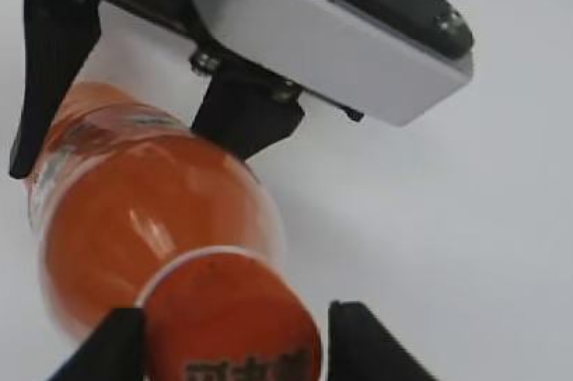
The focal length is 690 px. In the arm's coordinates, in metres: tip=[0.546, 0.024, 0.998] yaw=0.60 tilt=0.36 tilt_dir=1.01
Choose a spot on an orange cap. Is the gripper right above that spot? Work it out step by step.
Orange cap: pixel (230, 367)
Going straight down, the gripper lands at: (242, 359)
Offset right in the image ≈ -0.005 m
Offset up in the image ≈ 0.005 m
Image right, in the arm's axes = (cos(yaw), sin(yaw)) = (cos(0.60), sin(0.60)) = (0.825, 0.565)
Image up, in the arm's axes = (-sin(yaw), cos(yaw)) = (-0.565, 0.825)
Move = offset right × image right + offset up × image up = -0.005 × (0.825, 0.565) + 0.005 × (-0.565, 0.825) = (-0.007, 0.001) m
Target = tip + move = (0.546, 0.024) + (-0.007, 0.001) = (0.539, 0.025) m
Length of the move = √((-0.007)² + 0.001²) = 0.007 m
Lined up (within 0.02 m)? 0.007 < 0.02, so yes
